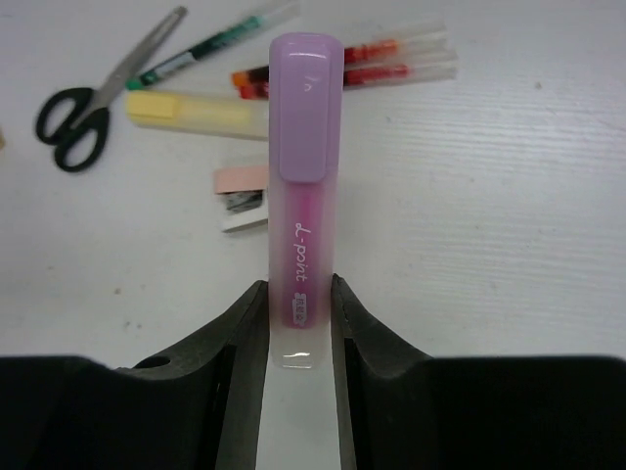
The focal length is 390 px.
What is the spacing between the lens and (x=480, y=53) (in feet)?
0.754

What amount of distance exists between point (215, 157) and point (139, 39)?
0.112 metres

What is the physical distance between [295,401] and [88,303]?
187mm

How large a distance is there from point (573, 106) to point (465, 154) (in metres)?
0.064

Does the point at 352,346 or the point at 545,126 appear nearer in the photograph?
the point at 352,346

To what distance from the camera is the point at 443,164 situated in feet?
0.780

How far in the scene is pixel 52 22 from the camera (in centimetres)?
31.1

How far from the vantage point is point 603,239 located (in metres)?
0.217

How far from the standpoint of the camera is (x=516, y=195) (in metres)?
0.228

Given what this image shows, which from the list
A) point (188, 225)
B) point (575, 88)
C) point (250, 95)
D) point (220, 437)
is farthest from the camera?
point (188, 225)

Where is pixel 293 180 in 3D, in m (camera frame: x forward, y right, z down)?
(0.124, -0.007, -0.018)

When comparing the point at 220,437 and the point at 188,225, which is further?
the point at 188,225

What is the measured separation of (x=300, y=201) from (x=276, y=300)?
0.038 metres

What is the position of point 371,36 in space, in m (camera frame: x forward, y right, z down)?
(0.246, 0.036, -0.129)

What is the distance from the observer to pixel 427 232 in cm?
24.2

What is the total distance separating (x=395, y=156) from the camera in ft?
0.803

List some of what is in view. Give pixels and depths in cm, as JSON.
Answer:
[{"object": "pink marker", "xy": [303, 196], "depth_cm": 12.6}]

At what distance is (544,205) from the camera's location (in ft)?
0.735
